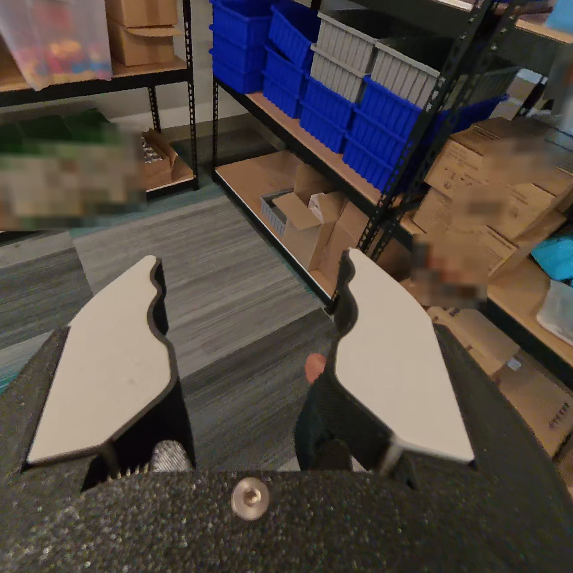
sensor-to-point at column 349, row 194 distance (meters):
1.19
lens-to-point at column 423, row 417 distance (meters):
0.07
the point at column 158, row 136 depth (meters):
1.84
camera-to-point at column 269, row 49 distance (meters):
1.30
